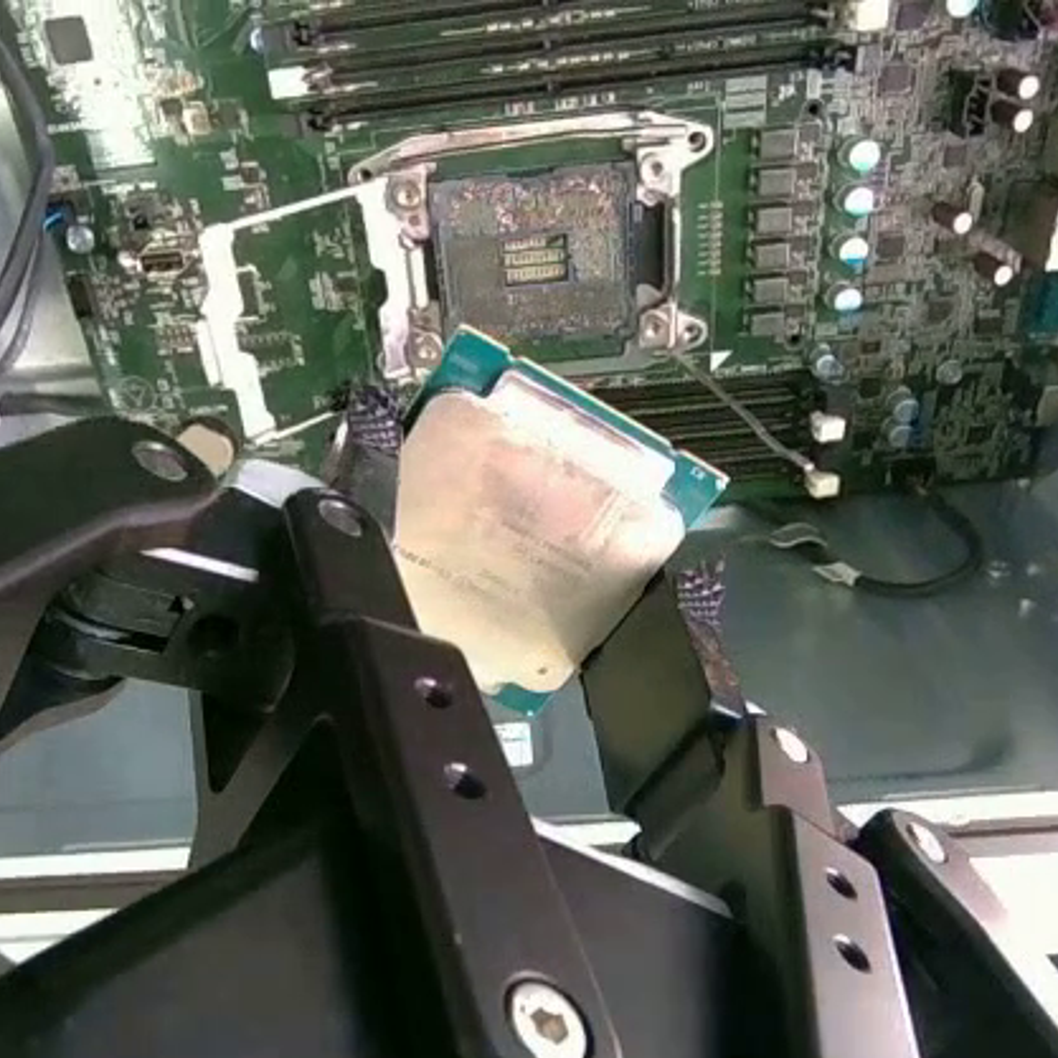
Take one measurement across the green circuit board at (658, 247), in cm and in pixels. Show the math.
Physical size ≈ 27.6 cm
Edge pixels: (72, 247), (1005, 247)
Size in pixels = 1005 - 72 = 933 px
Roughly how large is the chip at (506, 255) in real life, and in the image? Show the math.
Physical size ≈ 5.8 cm
Edge pixels: (436, 258), (634, 250)
Size in pixels = √((634 - 436)² + (258 - 250)²) = 198 px
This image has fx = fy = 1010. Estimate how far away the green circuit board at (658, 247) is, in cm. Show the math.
Distance from the camera = focal length × physical size / size in pixels = 1010 × 27.6 / 933 = 29.9 cm
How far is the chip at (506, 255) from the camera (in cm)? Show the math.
Distance from the camera = focal length × physical size / size in pixels = 1010 × 5.8 / 198 = 29.6 cm
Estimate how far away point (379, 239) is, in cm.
28.8
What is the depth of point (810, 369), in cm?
31.3
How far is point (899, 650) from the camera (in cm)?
28.1
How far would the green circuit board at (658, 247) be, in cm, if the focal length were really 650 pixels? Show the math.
Distance from the camera = focal length × physical size / size in pixels = 650 × 27.6 / 933 = 19.2 cm
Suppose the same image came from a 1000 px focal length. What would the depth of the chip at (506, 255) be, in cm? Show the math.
Distance from the camera = focal length × physical size / size in pixels = 1000 × 5.8 / 198 = 29.3 cm
